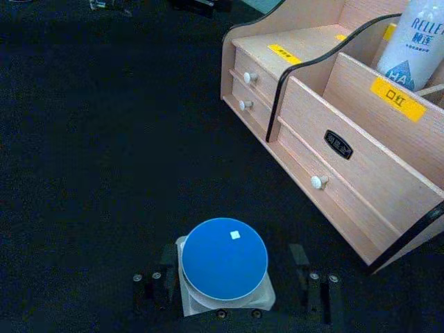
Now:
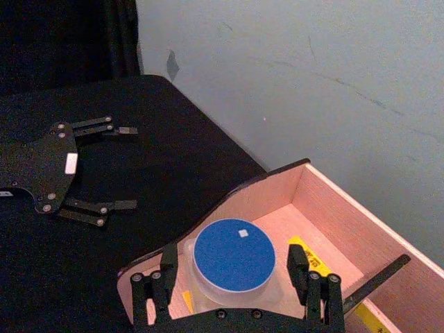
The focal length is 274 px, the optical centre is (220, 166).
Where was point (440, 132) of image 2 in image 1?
out of view
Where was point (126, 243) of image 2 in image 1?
[207, 68]
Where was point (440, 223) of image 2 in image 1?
out of view
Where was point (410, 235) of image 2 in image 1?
hidden
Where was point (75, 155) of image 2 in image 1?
out of view
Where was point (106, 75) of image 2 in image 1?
out of view
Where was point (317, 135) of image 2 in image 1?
out of view
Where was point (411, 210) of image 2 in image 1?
hidden
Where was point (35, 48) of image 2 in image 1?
out of view
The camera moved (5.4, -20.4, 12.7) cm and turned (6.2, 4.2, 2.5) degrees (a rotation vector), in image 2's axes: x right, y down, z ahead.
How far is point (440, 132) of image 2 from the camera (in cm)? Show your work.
Same point in image 1: out of view, so can't triangulate
Estimated depth ≈ 23.5 cm
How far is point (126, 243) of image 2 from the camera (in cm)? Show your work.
Same point in image 1: (207, 68)
Lens distortion: small
Without the rotation = (207, 68) rotated by (-6.2, -4.2, -2.5) degrees = (184, 101)
Disparity in y = 101 - 243 = -142 px
Pixels from centre = 101 - 166 = -65 px
Depth = (focal length * move down - pixels from centre * move ahead) / disparity = (274 * (-20.4) - (-65) * 12.7) / (-142) = (-5589.6 - (-825.5)) / (-142) = -4764.1 / (-142) = 33.6 cm
